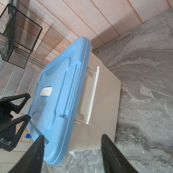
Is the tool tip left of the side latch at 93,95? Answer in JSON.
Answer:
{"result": true}
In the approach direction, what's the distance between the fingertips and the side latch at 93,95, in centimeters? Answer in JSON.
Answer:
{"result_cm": 8}
